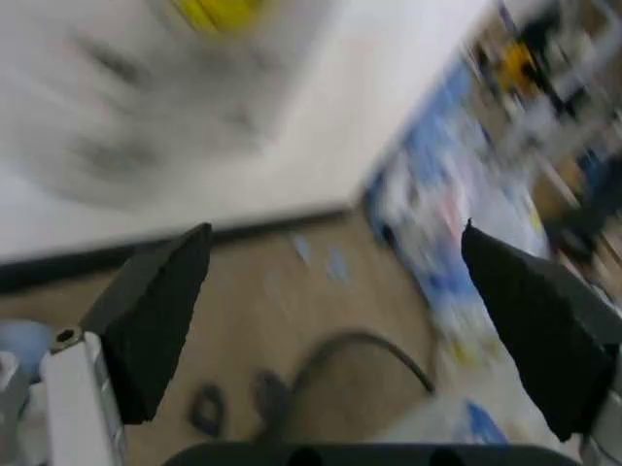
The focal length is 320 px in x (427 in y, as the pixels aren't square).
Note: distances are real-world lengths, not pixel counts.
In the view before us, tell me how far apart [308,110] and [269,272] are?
26.3cm

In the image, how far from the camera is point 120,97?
23.9 centimetres

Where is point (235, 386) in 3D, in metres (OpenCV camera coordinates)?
(-0.117, 0.182, 0.496)

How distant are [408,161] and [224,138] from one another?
1.913 feet

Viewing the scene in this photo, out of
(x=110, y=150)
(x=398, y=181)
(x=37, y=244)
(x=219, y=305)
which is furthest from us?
(x=398, y=181)

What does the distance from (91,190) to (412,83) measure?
54.9 cm

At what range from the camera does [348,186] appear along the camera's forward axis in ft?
2.548

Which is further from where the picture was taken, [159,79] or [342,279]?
[342,279]

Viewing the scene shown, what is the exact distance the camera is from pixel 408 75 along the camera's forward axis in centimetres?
57.7

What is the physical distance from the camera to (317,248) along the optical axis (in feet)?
2.456

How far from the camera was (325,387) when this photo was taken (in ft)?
1.935

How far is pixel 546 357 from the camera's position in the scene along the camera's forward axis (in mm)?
83

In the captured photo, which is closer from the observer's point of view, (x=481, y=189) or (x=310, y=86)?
(x=310, y=86)

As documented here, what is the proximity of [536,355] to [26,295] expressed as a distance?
0.518m

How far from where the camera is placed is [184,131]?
342mm

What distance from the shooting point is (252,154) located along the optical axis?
47.7 centimetres

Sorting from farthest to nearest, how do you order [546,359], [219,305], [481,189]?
1. [481,189]
2. [219,305]
3. [546,359]

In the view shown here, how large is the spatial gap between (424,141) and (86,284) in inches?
30.50

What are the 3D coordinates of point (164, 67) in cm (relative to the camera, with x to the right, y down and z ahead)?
(-11.8, -10.2, 25.6)

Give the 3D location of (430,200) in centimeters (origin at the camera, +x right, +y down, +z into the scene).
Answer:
(32.5, -6.6, 85.0)

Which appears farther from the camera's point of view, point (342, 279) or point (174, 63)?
point (342, 279)

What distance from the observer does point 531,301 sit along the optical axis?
88 mm

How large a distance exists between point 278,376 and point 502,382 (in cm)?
56.7
